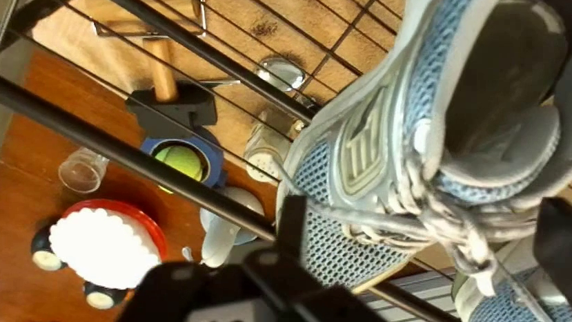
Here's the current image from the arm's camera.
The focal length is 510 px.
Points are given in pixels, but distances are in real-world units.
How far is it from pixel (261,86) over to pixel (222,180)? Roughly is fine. 26 cm
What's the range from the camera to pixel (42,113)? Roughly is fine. 30 cm
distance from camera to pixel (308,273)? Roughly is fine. 11 cm
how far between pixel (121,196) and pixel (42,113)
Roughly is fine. 47 cm
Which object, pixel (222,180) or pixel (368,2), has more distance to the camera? Pixel (222,180)
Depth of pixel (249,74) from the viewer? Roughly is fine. 47 cm
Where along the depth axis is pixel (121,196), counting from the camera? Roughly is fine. 75 cm
